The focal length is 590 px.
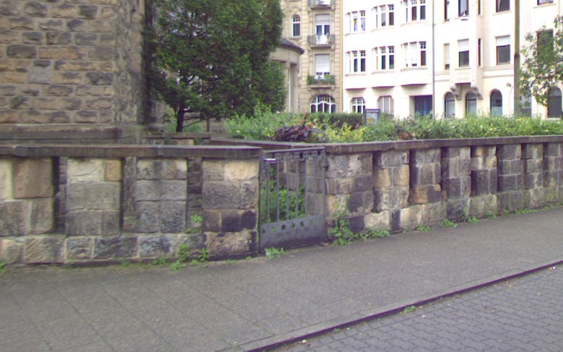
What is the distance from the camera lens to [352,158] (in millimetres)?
6759

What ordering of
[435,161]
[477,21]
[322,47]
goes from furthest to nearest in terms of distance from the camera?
[322,47]
[477,21]
[435,161]

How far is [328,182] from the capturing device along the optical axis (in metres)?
6.74

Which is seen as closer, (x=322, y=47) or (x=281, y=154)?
(x=281, y=154)

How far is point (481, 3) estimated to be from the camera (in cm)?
4020

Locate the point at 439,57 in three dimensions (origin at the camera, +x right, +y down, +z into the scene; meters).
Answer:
(12.25, -8.74, 44.13)

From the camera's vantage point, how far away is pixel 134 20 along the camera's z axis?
1252cm

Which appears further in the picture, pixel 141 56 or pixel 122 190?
pixel 141 56

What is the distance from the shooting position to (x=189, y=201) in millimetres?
6261

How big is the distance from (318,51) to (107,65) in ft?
157

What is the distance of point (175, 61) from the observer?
41.4 feet

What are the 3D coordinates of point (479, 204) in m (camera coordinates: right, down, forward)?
(2.76, 0.40, 8.04)

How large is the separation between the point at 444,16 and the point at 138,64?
35.9 m

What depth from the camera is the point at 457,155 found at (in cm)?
774

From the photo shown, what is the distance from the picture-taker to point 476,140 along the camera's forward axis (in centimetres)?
792

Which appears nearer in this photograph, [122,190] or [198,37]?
[122,190]

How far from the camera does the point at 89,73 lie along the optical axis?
29.2 ft

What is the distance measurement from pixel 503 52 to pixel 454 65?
3928 millimetres

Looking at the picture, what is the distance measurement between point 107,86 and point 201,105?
4.02 meters

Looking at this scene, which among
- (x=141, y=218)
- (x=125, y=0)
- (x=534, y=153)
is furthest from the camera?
(x=141, y=218)

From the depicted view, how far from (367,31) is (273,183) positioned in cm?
4587

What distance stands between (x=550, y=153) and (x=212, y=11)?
23.8ft

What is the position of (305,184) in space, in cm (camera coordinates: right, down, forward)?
(31, 10, 725)
